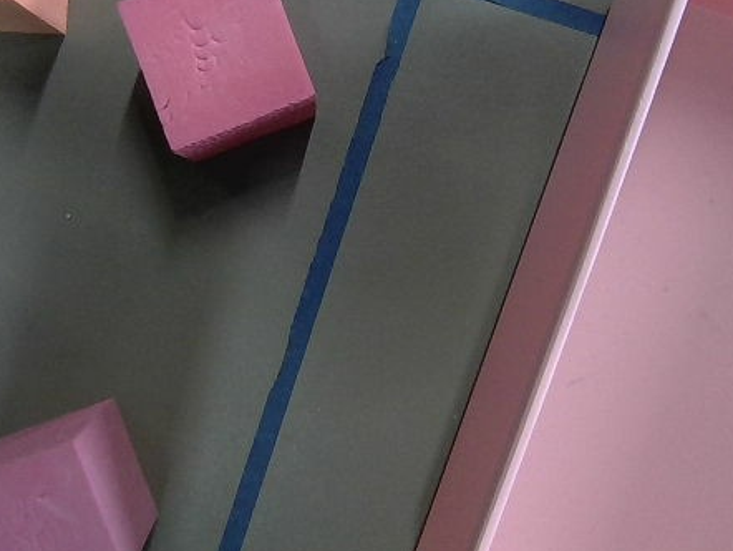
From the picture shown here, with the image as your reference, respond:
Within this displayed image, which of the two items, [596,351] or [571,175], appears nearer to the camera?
[571,175]

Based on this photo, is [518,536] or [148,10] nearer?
[148,10]

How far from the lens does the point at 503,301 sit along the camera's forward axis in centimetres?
35.9

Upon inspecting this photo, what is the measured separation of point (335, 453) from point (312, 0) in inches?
8.23

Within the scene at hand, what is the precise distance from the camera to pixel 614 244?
35.9 centimetres

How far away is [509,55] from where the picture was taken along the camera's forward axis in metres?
0.349

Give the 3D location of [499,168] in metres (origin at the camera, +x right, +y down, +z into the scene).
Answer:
(0.061, -0.049, 0.354)

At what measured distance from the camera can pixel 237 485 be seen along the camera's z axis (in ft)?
1.188

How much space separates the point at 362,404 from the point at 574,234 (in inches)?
5.26

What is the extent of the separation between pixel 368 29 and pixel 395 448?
194 mm

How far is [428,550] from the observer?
348mm

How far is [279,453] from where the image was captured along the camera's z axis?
36.1 cm

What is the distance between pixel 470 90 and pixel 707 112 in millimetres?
107

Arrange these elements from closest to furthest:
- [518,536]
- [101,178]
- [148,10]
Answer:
[148,10] < [101,178] < [518,536]

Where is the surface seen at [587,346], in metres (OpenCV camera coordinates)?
(0.101, 0.032, 0.363)

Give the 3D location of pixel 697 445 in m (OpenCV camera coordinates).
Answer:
(0.151, 0.078, 0.370)

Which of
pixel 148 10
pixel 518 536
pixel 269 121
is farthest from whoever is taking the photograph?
pixel 518 536

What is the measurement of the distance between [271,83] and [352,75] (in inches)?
2.63

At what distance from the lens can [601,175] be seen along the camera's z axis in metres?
0.271

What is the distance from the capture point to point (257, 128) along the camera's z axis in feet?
1.021

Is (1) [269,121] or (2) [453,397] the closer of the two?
(1) [269,121]

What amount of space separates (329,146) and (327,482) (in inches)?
6.13

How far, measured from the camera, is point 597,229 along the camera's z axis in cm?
25.7
